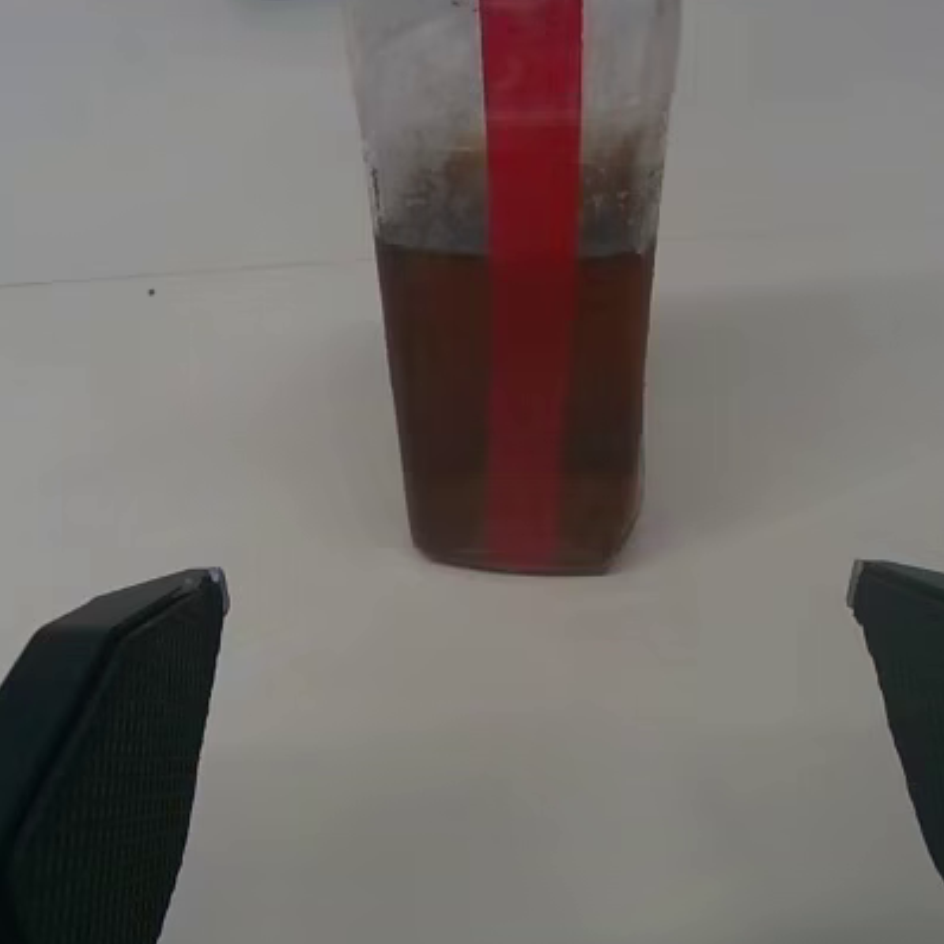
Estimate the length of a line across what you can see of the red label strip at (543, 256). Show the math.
Actual size ~ 1.4 cm
Edges: (489, 256), (577, 256)
Apparent size = 577 - 489 = 88 px
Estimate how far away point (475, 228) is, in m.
0.15
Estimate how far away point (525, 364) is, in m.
0.16
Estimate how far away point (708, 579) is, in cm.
18.2
